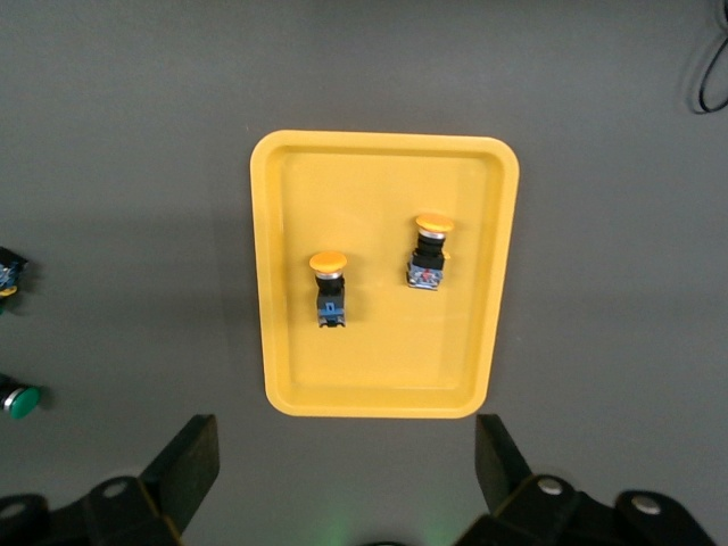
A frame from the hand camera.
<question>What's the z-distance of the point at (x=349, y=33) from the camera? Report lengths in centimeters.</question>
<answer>I'd say 41.6cm.</answer>
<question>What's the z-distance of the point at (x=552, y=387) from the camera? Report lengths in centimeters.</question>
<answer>I'd say 56.1cm.</answer>
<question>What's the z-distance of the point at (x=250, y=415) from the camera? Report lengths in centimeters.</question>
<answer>I'd say 57.7cm.</answer>
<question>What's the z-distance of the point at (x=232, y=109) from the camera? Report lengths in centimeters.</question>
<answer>I'd say 44.0cm.</answer>
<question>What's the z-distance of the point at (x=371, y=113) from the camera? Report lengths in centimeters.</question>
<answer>I'd say 44.2cm.</answer>
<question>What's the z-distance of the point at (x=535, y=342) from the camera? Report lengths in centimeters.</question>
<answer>I'd say 53.8cm.</answer>
